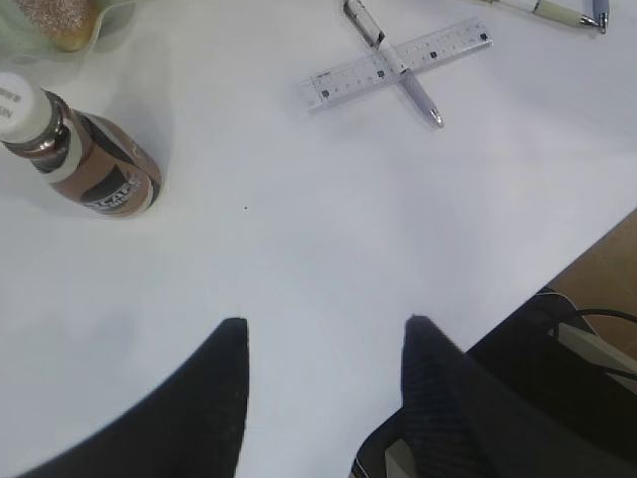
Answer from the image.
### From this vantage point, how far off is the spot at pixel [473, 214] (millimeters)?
About 399 mm.

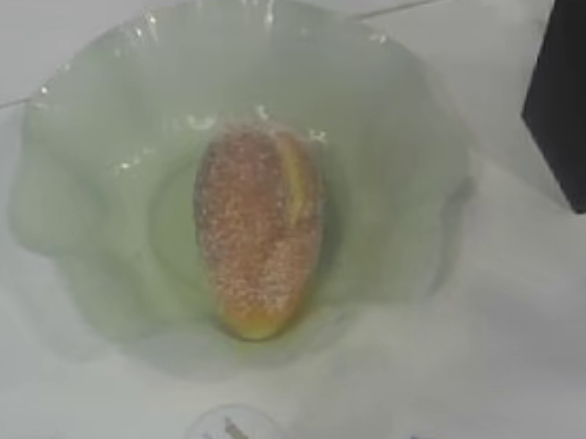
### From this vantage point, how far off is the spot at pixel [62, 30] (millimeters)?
About 623 mm.

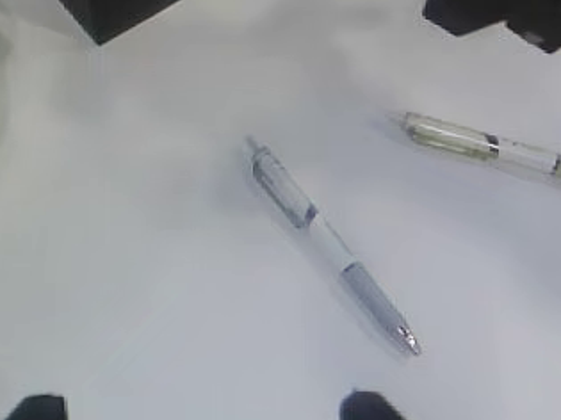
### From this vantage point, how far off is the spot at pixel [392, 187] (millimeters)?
About 493 mm.

